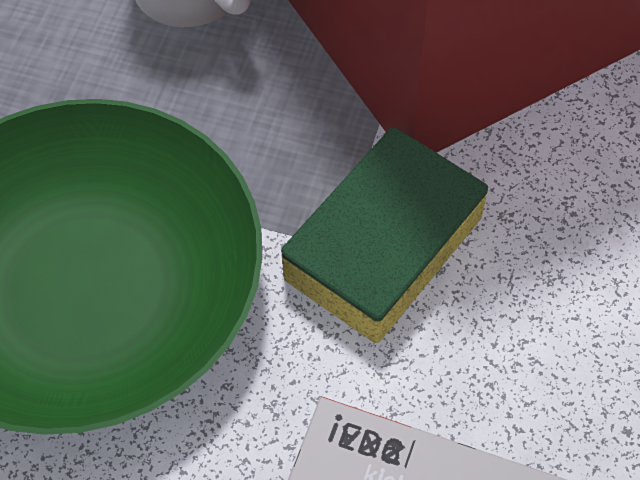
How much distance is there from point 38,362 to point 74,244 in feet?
0.230

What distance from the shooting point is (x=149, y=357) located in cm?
60.3

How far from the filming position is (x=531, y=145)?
0.672m

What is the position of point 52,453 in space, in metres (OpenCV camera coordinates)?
(-0.133, 0.106, 0.586)

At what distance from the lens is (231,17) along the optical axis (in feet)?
2.362

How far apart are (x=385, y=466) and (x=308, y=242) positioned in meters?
0.137

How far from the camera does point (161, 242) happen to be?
639 millimetres

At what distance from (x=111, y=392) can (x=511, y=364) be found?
0.668 feet

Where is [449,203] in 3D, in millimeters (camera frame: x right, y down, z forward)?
(68, -19, 616)

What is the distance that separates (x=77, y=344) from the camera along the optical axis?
2.001 ft

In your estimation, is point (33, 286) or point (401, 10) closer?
point (401, 10)

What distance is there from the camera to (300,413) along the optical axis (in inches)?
23.41

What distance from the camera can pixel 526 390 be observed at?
0.599 meters

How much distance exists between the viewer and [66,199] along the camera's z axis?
0.651 meters

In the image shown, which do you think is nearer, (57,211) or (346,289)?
(346,289)

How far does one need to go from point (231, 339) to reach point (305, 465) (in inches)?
3.28

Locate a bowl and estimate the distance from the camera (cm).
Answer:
(115,262), 63.3 cm
